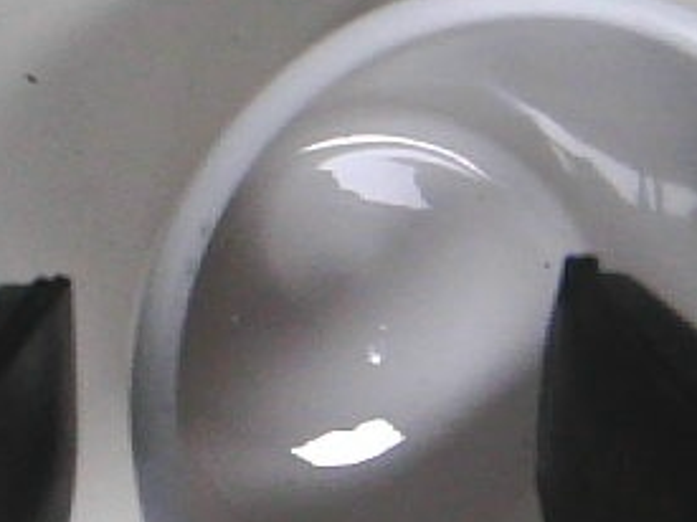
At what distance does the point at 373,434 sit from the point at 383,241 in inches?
1.26

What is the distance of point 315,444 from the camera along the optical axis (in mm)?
216

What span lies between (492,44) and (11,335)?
0.08 m

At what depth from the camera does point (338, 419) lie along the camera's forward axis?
21.6 centimetres

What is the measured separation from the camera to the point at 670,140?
6.87 inches

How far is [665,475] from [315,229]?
0.402ft

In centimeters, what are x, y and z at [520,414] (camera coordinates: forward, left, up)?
(22.0, -2.9, -2.6)

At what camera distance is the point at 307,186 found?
21.6 cm

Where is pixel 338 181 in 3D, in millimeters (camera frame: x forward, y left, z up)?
(217, 2, 14)

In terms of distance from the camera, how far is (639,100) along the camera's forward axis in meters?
0.17

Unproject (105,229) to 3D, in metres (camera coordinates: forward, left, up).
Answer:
(0.211, 0.041, 0.005)

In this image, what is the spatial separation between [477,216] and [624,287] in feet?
0.34

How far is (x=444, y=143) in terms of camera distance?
0.22 m

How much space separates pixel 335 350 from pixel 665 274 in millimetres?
56

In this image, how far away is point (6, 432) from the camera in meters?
0.10

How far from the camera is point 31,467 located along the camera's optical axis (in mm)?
107

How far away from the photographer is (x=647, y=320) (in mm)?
108

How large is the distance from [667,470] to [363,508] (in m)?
0.12
